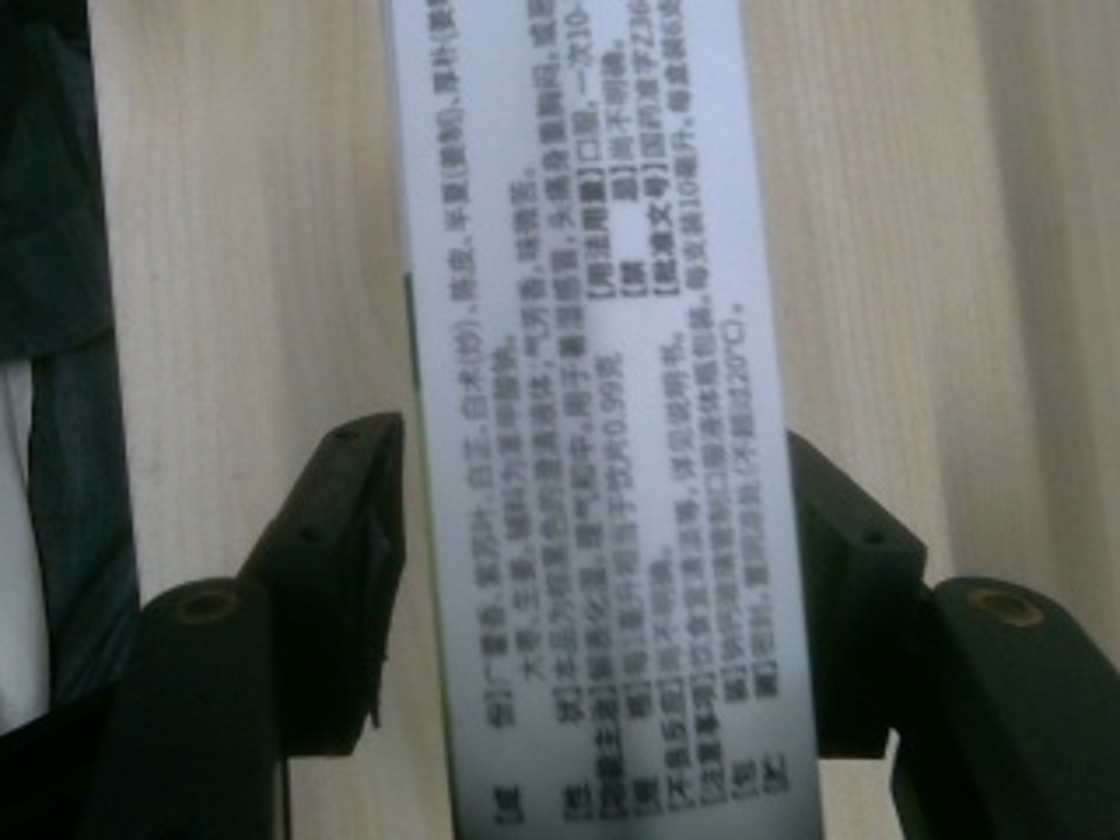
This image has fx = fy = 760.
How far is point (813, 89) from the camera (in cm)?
15.2
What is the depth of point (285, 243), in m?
0.15
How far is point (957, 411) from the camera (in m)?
0.15
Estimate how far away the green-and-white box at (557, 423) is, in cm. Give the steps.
Actual size ≈ 2.3 cm
Opposite edges: (424, 434), (783, 405)
Apparent size = √((783 − 424)² + (434 − 405)²) = 360 px
Depth = focal length × actual size / apparent size = 760 × 2.3 / 360 = 4.9 cm
